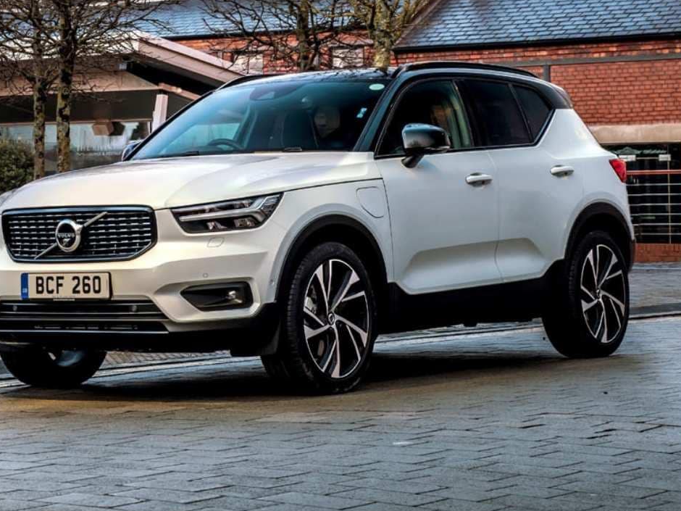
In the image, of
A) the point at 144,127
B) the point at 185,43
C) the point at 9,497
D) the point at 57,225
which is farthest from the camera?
the point at 185,43

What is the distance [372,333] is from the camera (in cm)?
868

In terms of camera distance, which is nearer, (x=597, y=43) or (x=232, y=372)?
(x=232, y=372)

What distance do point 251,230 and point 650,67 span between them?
90.2 ft

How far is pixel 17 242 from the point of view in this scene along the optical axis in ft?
27.9

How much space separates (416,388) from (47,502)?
3.75 meters

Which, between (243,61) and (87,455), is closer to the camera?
(87,455)

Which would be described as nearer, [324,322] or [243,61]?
[324,322]

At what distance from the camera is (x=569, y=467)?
5979mm

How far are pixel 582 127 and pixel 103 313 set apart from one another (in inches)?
161

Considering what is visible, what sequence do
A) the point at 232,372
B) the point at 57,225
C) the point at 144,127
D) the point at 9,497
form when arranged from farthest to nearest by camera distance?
the point at 144,127, the point at 232,372, the point at 57,225, the point at 9,497

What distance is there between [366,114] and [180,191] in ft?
4.95

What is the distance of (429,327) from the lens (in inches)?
366

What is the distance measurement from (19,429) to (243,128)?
105 inches

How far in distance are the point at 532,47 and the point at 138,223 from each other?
28144 mm

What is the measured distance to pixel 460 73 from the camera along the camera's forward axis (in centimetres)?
986

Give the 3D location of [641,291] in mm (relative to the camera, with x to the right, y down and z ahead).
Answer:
(3337, 402, 18180)

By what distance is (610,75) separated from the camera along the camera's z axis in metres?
34.8

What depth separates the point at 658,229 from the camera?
101 feet

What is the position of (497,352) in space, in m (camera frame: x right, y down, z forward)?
(1.07, 0.67, 11.22)

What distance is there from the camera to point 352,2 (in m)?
22.6

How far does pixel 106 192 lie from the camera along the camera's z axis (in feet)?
26.9

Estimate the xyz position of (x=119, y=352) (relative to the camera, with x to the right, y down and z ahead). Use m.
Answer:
(-1.61, 0.71, 11.89)
